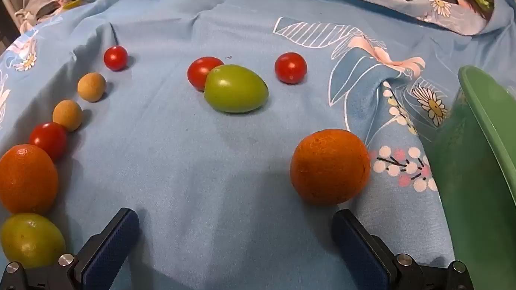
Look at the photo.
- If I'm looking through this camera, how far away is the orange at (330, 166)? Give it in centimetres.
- 9.4 cm
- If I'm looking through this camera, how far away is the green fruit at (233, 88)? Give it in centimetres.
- 14.2 cm
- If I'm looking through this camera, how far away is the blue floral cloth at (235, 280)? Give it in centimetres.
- 9.2 cm
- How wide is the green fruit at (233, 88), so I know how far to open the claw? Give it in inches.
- 1.6 in
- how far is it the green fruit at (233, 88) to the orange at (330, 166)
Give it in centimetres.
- 7.8 cm
